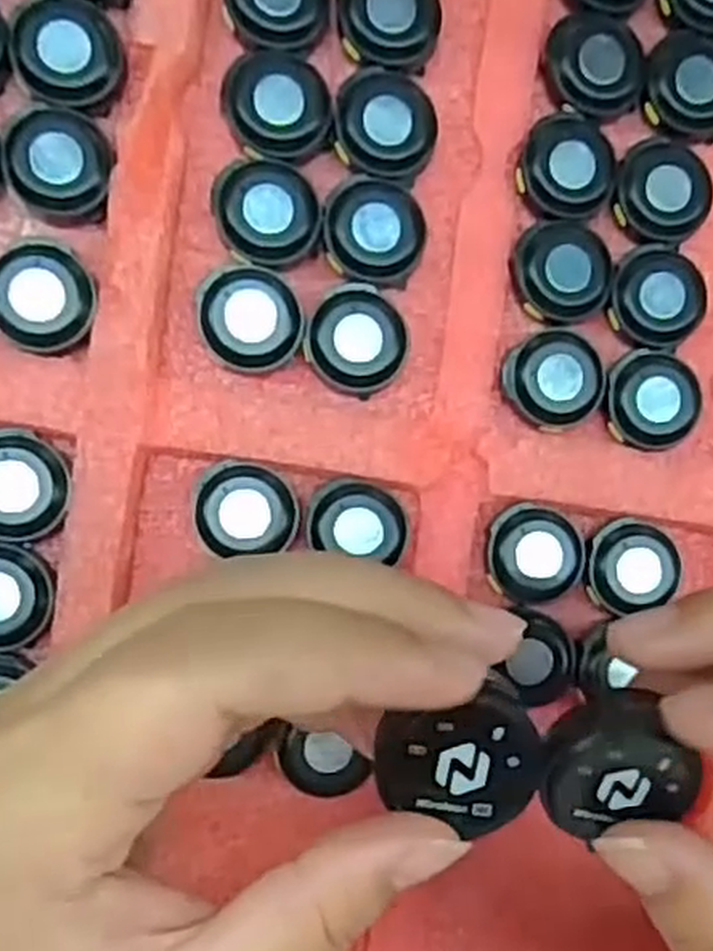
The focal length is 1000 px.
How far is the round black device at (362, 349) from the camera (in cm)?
29.4
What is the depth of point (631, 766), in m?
0.18
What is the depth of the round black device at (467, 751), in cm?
17.8
